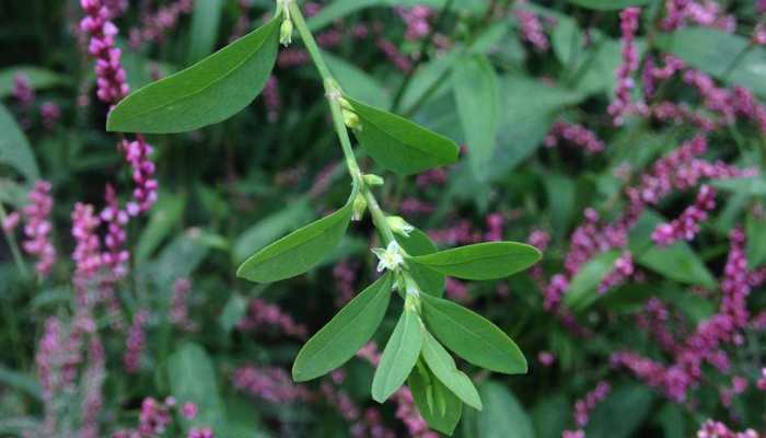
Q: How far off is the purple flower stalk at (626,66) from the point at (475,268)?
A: 0.12 m
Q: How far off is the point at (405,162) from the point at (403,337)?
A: 0.04 m
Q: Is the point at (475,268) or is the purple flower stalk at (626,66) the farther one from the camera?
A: The purple flower stalk at (626,66)
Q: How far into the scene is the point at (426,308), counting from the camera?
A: 0.26 m
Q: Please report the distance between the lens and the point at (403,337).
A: 0.25 m
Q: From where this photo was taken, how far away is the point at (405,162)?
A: 0.27 m
